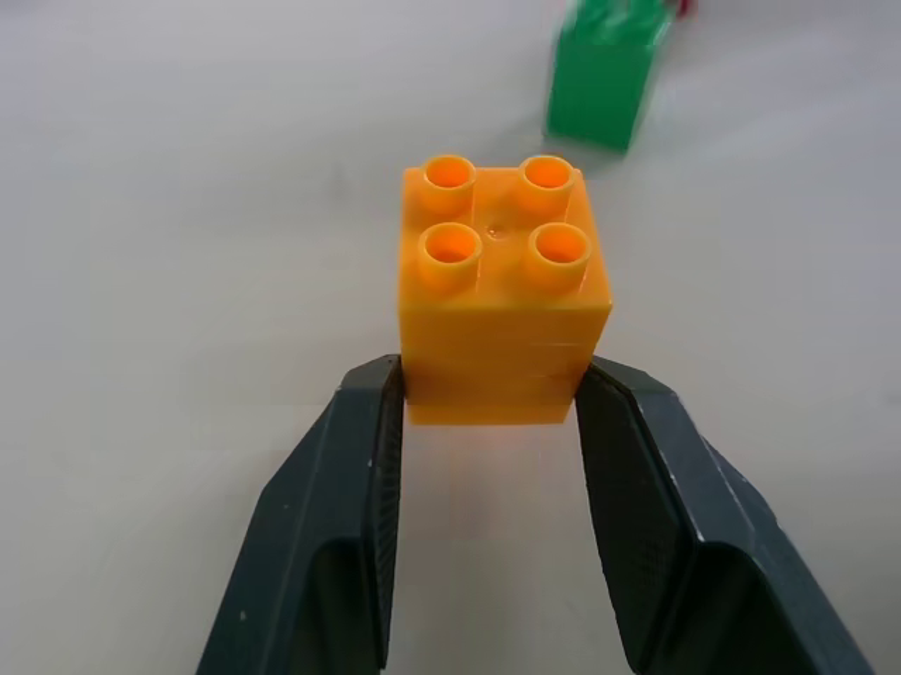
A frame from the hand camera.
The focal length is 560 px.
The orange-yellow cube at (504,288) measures 3.2 centimeters across.
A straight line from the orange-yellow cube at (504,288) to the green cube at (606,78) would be 13.1 centimeters long.
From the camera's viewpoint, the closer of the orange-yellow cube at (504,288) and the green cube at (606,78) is the orange-yellow cube.
